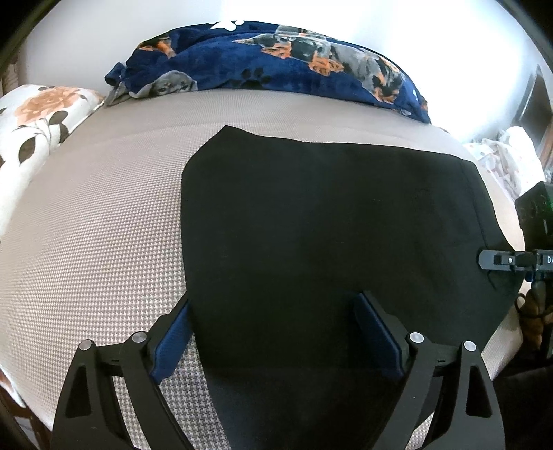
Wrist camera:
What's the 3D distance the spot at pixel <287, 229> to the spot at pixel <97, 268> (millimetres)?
approx. 137 mm
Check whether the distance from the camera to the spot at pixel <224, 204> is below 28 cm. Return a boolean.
true
